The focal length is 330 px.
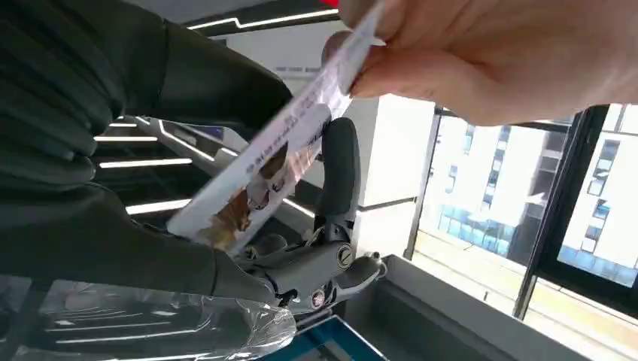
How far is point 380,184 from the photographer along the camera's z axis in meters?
3.444

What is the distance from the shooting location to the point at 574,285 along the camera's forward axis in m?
2.866

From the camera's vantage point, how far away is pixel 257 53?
4519mm

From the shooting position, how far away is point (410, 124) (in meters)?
3.516

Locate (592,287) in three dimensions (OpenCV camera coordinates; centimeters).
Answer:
(234.8, 90.3, 277.2)

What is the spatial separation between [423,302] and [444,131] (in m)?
1.977

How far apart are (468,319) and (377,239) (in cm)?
120.2

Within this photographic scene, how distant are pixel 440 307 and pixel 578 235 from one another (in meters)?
1.447

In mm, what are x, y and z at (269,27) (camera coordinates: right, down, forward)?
(-666, -2079, 4331)

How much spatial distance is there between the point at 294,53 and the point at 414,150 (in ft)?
6.000

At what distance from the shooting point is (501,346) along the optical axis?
2.986 metres

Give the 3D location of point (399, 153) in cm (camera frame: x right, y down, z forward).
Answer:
(86.0, -32.3, 352.2)

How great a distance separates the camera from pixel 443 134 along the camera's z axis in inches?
151.80

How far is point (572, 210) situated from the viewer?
9.366 ft

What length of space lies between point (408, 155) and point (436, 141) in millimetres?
541

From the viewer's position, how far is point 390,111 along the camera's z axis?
3230 mm

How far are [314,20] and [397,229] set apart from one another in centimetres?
260.0

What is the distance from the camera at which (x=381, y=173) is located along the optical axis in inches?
133.99
